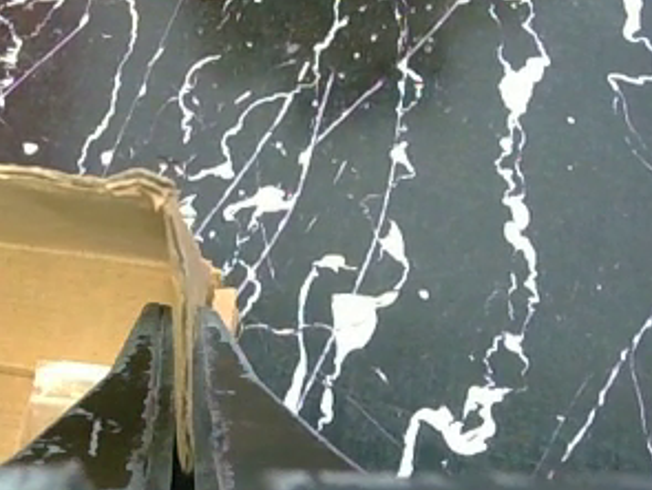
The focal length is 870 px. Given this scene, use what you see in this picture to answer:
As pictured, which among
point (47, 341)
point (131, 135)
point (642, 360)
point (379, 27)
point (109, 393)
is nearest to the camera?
point (109, 393)

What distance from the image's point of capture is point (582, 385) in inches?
10.02

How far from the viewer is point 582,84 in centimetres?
31.1

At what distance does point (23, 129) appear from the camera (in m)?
0.286

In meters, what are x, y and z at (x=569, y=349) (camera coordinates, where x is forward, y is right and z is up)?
(0.259, 0.068, -0.030)

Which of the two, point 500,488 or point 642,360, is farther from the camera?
point 642,360

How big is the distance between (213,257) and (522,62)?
133 mm

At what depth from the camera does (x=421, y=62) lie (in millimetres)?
312

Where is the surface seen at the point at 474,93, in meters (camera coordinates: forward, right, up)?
(0.306, 0.050, 0.052)

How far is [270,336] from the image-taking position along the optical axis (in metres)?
0.254

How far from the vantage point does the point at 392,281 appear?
10.49 inches

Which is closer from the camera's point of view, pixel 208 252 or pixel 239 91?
pixel 208 252

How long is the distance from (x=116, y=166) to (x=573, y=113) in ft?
0.506

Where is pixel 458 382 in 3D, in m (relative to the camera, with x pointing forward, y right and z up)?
(0.252, 0.036, -0.039)

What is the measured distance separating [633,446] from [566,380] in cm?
2.3

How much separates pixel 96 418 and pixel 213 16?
24.8 centimetres

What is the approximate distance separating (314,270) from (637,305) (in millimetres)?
94

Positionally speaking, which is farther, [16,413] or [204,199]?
[204,199]

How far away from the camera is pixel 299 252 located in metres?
0.269

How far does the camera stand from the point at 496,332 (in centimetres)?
26.1

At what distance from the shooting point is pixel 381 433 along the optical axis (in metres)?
0.242

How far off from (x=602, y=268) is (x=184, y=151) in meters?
0.135

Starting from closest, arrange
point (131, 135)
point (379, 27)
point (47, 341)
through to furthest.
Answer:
point (47, 341)
point (131, 135)
point (379, 27)
